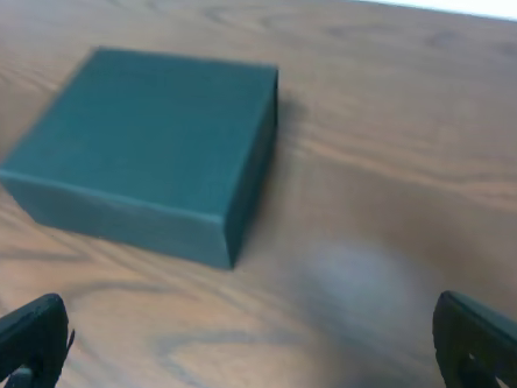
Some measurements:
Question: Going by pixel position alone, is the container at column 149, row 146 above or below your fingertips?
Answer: above

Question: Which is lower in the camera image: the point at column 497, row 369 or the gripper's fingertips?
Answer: the point at column 497, row 369

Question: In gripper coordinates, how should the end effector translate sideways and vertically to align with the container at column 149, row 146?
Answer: left: 79mm, down: 29mm

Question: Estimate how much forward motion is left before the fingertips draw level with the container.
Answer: 223mm

